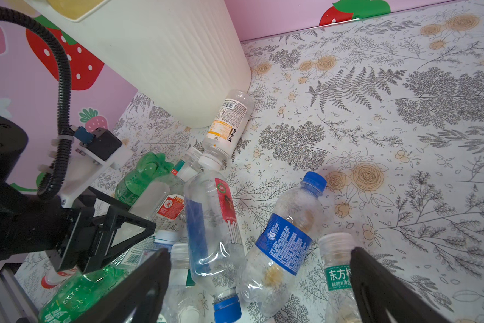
Operator: Does `assert z(the white-capped bottle near 337,244) >= z(the green bottle near 152,166)` pass, with z the distance along the camera's optical axis?
Robot: no
Operator: Of the two upright gridlines in a rule-of-thirds overlay, which one, right or left, is closer to the white-capped bottle near 337,244?
Robot: right
Operator: Seen from the camera, to align the gripper with the white-capped bottle near 337,244, should I move the gripper right or left?
Robot: right
